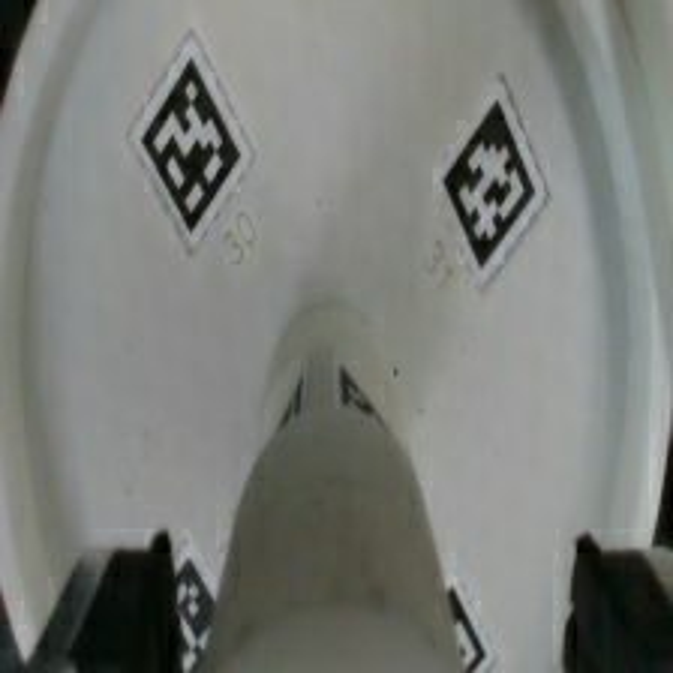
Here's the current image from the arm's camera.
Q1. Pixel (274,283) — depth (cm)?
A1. ~14.5 centimeters

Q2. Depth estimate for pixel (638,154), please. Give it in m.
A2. ~0.129 meters

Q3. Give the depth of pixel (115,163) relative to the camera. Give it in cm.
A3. ~13.8 centimeters

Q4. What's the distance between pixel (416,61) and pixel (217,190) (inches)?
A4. ~2.4 inches

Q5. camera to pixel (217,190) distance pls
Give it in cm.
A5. ~14.0 centimeters

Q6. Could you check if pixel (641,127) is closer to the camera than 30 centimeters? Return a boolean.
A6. true

